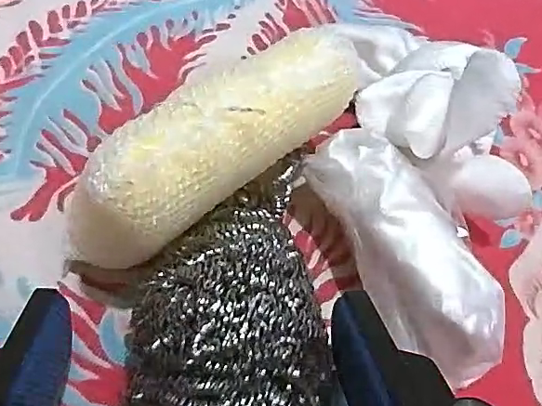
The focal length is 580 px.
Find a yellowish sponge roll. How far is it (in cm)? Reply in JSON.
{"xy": [174, 160], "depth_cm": 11.1}
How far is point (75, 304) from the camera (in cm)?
14.0
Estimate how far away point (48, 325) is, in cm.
10.5
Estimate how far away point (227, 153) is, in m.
0.118
